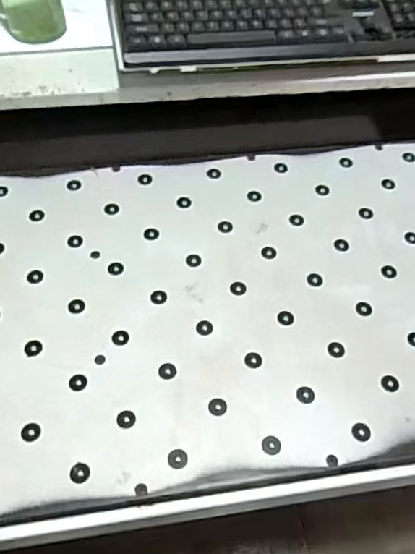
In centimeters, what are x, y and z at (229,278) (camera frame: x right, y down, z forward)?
(2.8, 0.2, 65.6)

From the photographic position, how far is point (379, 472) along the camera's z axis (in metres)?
0.526

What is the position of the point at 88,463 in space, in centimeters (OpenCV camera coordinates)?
(-12.3, 19.3, 52.0)

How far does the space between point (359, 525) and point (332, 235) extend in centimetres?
100.9

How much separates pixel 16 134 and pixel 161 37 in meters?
0.581

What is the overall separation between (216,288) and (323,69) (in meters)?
0.326

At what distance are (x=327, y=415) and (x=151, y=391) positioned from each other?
19.7 centimetres

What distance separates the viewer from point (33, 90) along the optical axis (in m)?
0.658

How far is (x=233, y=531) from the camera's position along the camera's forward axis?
1.386m

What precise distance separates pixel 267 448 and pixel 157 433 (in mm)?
118

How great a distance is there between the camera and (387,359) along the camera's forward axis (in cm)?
59.7

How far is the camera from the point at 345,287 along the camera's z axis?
655 mm

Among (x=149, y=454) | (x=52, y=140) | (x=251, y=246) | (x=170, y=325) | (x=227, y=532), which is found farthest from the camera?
(x=227, y=532)

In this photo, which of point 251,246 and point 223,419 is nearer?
point 223,419

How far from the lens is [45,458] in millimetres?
525

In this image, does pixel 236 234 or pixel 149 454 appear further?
pixel 236 234

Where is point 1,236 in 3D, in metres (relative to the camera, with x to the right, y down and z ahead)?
(-0.273, -0.053, 0.687)

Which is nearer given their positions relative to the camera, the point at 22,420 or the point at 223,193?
the point at 22,420

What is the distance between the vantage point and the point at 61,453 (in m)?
0.528

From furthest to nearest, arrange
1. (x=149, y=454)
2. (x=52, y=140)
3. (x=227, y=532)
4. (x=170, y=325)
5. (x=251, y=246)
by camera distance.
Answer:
(x=227, y=532)
(x=52, y=140)
(x=251, y=246)
(x=170, y=325)
(x=149, y=454)

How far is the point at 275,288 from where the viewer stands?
65.0cm

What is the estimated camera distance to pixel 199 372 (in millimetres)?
581

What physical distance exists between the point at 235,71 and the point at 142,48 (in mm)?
118
